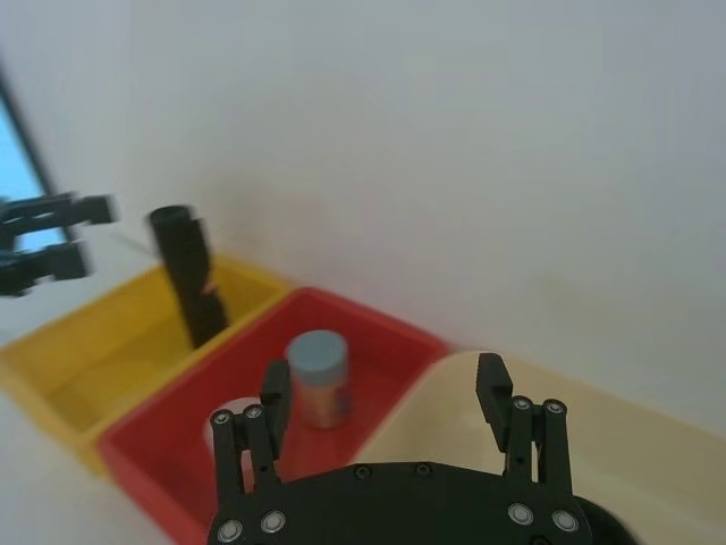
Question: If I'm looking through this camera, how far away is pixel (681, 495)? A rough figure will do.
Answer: I'd estimate 33 centimeters.

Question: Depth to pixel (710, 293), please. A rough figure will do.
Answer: 28 centimeters.

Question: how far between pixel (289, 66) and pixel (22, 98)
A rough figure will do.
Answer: Approximately 61 centimeters.

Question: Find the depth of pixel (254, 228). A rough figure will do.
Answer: Estimated at 52 centimeters.

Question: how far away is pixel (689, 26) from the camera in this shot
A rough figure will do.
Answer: 23 centimeters, roughly.

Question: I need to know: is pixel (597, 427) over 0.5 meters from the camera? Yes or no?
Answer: No

